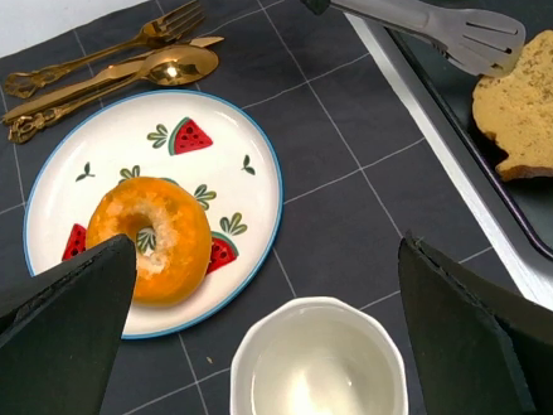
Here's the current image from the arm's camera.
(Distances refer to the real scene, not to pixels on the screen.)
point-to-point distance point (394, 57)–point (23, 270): 35.3 centimeters
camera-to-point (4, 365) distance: 8.0 centimeters
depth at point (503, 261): 34.0 centimeters
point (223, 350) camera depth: 34.7 centimeters
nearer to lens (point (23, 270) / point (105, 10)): point (23, 270)
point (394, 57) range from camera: 42.0 centimeters
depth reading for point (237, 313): 35.5 centimeters
